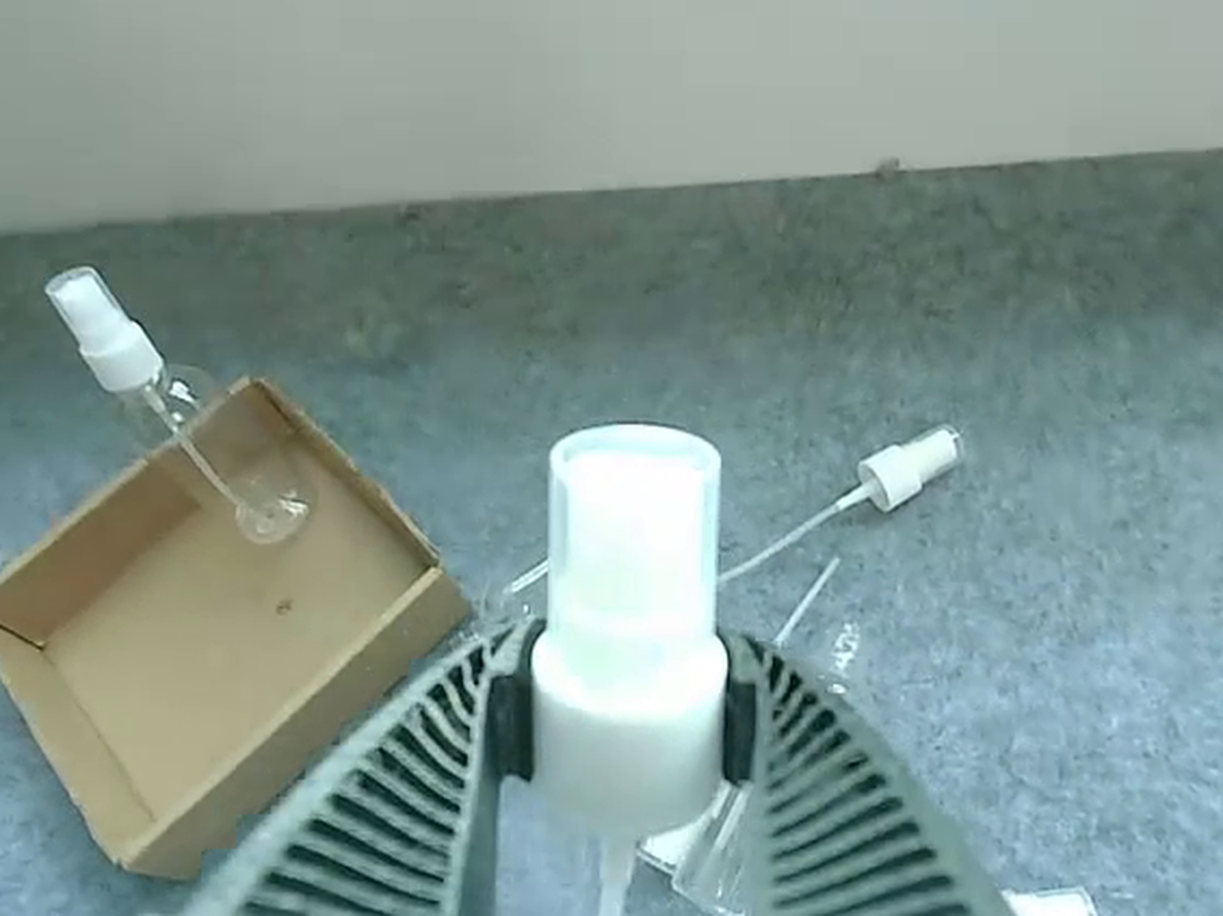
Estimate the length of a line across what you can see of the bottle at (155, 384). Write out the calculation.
Physical size: about 14.8 cm
Edge pixels: (48, 282), (301, 525)
Apparent size = sqrt((301 - 48)^2 + (525 - 282)^2) = 351 px
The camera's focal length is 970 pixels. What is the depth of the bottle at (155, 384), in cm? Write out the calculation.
Depth = focal length * physical size / apparent size = 970 * 14.8 / 351 = 40.9 cm
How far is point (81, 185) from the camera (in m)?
0.564
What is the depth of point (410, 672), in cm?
40.8
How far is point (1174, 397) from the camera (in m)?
0.414
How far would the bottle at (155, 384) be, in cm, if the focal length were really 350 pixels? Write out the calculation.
Depth = focal length * physical size / apparent size = 350 * 14.8 / 351 = 14.8 cm
